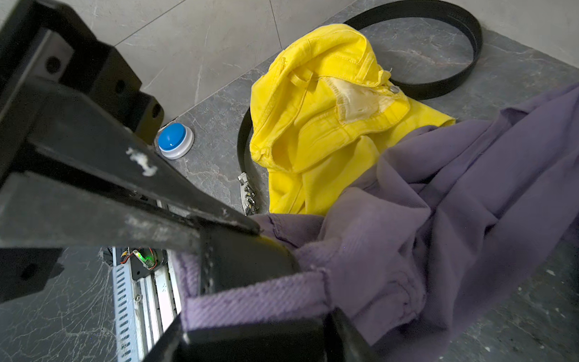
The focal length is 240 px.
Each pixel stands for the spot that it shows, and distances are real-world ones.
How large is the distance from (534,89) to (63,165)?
0.583 meters

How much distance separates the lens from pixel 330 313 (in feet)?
0.271

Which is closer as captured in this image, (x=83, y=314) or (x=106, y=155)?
(x=106, y=155)

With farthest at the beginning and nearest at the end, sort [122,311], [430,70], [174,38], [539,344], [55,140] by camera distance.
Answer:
[174,38], [430,70], [122,311], [539,344], [55,140]

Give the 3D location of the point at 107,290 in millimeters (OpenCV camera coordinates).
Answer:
(-344, 194, 419)

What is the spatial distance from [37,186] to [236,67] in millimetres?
678

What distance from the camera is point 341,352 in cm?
7.3

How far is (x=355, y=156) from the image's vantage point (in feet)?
1.240

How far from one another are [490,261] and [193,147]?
53.4 centimetres

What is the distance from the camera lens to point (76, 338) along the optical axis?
39.1 cm

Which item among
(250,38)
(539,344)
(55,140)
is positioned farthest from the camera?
(250,38)

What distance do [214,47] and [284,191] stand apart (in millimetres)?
441

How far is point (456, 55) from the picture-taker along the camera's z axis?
1.572 ft

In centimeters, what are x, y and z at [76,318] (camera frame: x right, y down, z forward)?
(-39.9, 24.0, 40.9)

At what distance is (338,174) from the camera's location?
37.4 cm

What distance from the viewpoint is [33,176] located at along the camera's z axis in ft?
0.220

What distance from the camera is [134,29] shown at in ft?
1.626

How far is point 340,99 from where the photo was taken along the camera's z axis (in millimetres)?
385

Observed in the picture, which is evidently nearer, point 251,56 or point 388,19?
point 388,19

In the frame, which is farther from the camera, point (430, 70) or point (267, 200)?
point (430, 70)

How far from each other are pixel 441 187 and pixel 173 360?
0.352m

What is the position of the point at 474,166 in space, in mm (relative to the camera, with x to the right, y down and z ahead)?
(233, -17, 330)

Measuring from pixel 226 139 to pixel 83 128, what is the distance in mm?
461
